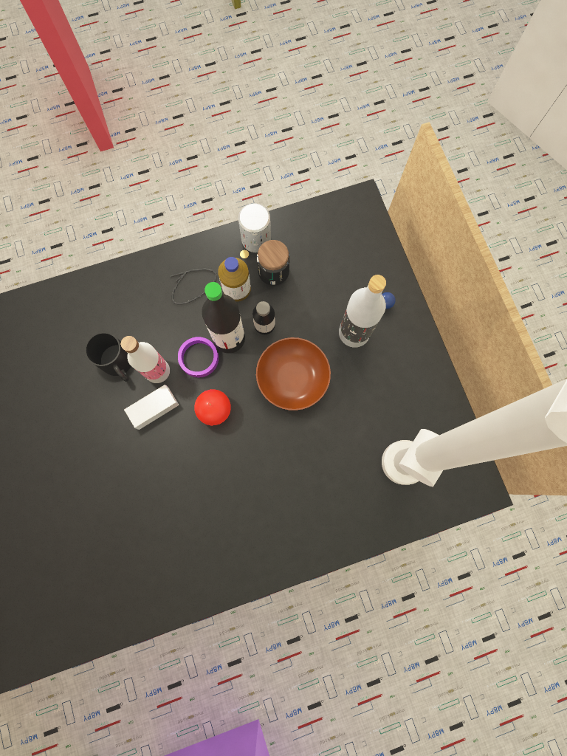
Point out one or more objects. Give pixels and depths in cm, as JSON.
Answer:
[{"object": "bottle", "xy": [223, 320], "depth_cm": 100.3}]

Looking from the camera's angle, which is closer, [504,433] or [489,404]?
[504,433]

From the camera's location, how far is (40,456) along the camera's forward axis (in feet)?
3.77

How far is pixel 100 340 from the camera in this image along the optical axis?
114.5 cm

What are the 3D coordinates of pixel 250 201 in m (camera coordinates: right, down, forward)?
(-0.148, -0.792, 2.264)

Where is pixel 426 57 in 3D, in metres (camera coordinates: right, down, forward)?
(0.691, -1.549, 2.436)

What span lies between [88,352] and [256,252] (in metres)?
0.47

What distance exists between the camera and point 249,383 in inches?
46.80

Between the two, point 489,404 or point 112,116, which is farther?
point 112,116

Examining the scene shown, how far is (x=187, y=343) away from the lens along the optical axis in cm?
118.4

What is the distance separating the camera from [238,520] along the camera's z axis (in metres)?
1.12

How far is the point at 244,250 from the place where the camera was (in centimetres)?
126.0

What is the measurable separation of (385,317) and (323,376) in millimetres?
221

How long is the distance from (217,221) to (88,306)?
3.788 ft

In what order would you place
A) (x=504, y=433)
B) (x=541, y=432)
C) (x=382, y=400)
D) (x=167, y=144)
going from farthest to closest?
1. (x=167, y=144)
2. (x=382, y=400)
3. (x=504, y=433)
4. (x=541, y=432)

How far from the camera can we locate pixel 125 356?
3.742 feet

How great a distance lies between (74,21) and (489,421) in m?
2.90

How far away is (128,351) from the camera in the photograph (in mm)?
972
